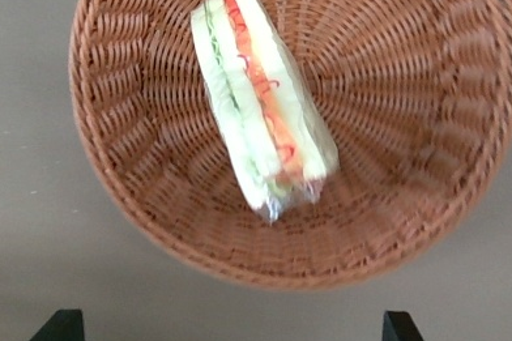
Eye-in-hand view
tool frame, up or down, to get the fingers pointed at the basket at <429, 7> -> The gripper should go up.
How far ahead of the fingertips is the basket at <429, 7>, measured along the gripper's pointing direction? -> 20.6 cm or so.
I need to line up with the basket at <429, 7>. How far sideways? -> 11.9 cm to the right, more or less.
